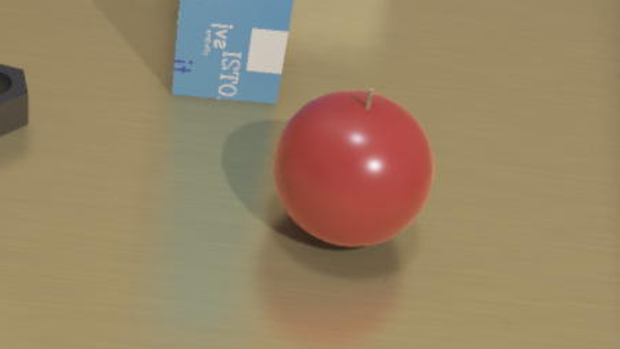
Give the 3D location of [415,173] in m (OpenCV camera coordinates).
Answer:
(0.047, 0.000, 0.446)

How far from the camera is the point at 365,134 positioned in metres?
0.439

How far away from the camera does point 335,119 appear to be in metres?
0.444

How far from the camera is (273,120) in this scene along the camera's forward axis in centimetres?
55.2

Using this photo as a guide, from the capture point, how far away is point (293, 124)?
1.497 feet

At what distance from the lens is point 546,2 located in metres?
0.719

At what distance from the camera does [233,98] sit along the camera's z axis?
1.835 feet

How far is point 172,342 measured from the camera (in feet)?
1.360

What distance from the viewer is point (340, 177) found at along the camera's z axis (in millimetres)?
435

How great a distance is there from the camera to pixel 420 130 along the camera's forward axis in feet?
1.505
